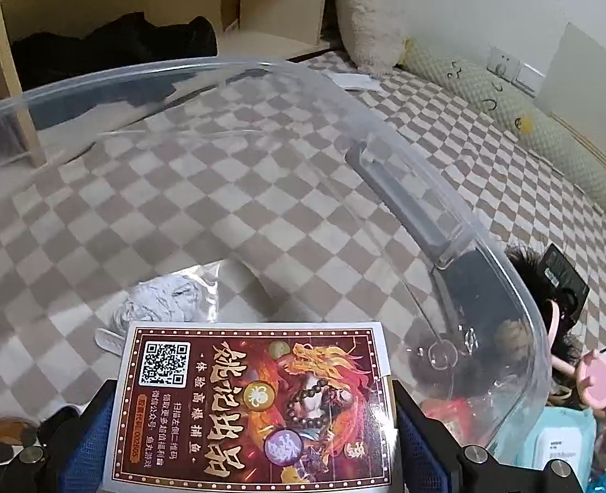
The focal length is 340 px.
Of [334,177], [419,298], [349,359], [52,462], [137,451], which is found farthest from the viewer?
[334,177]

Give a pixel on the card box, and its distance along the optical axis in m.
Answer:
(251, 409), 0.087 m

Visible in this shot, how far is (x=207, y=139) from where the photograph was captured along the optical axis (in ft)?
1.504

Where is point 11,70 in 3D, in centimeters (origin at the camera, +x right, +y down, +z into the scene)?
(-30.5, -21.5, 23.4)

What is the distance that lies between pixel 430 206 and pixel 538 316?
83mm

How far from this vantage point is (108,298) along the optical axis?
281 mm

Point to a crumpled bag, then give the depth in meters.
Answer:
(169, 299), 0.264 meters

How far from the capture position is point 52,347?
234 millimetres

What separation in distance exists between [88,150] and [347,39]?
65.8 centimetres

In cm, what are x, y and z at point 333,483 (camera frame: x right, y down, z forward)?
(1.0, 6.3, 7.5)

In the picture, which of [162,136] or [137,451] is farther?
[162,136]

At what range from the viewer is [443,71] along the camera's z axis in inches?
31.47

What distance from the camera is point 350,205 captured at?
443 millimetres

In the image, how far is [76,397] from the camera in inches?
8.51

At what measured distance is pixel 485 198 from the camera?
0.544 meters

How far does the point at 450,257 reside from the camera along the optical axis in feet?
0.572

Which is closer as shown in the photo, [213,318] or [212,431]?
[212,431]

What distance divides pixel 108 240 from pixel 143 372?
0.282 meters

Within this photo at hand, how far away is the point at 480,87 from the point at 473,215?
0.848 meters

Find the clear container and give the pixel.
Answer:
[460,222]
